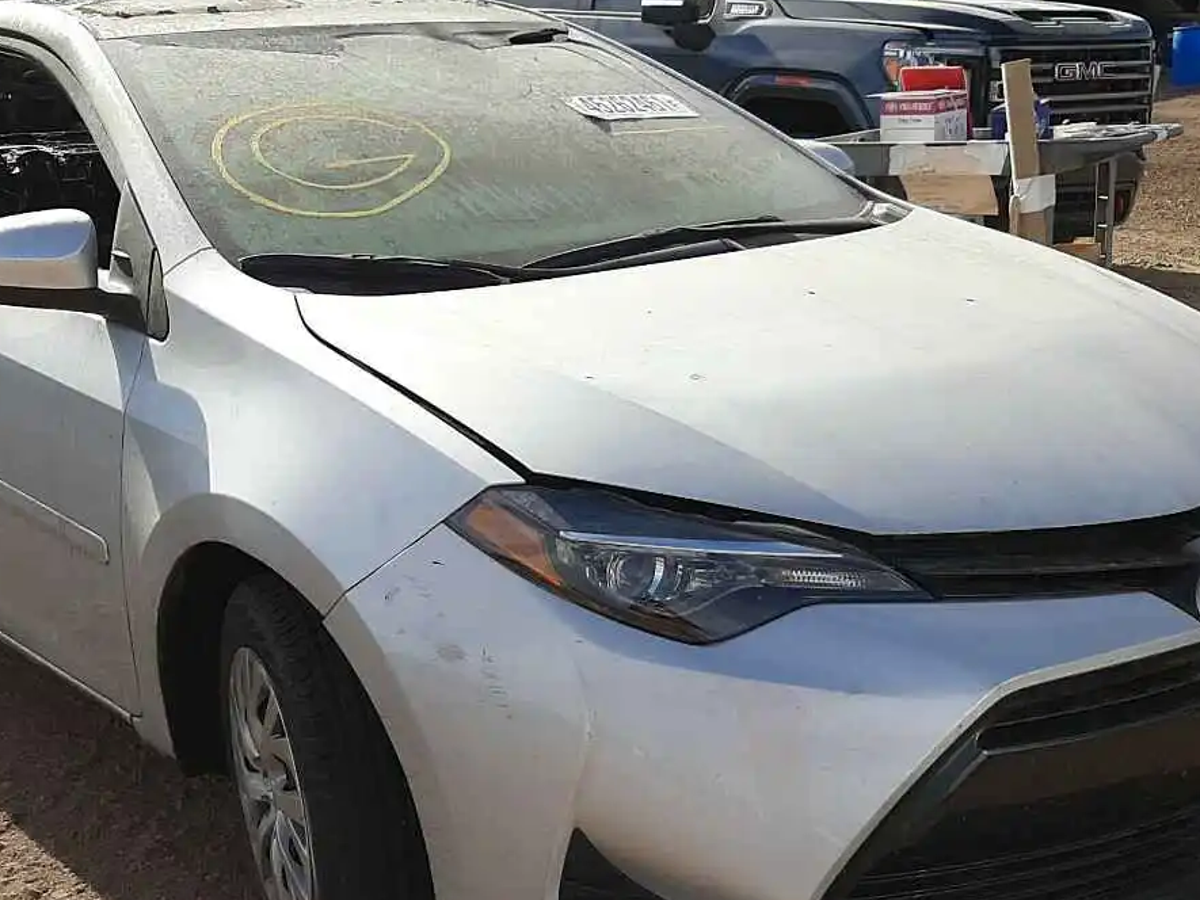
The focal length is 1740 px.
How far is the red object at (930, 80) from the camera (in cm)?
660.5
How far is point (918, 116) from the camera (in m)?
6.348
